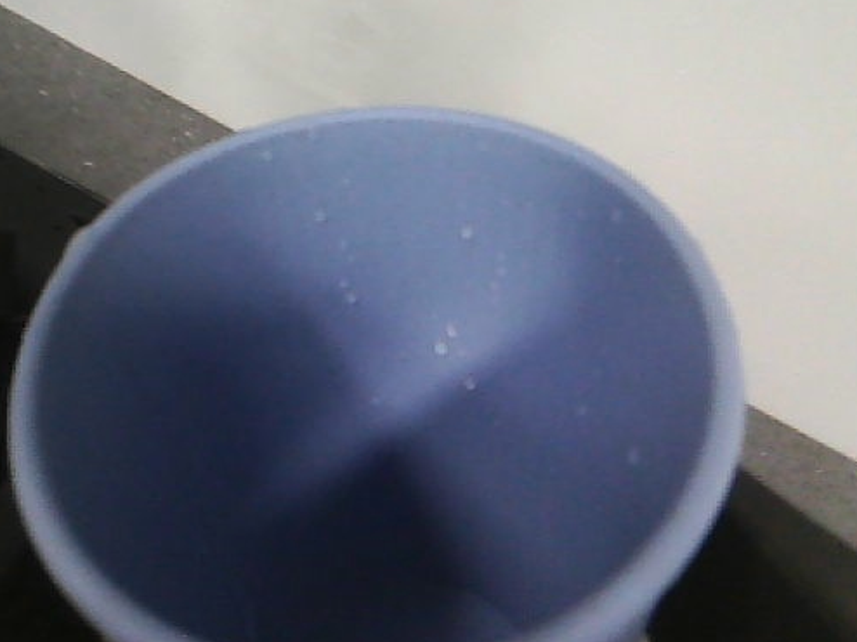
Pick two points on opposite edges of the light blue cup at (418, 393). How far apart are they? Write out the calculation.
Real size: about 6.8 cm
Edges: (11, 393), (743, 393)
Size in pixels = 743 - 11 = 732 px
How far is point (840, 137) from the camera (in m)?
0.382
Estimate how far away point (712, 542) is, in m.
0.085
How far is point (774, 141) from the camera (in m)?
0.392
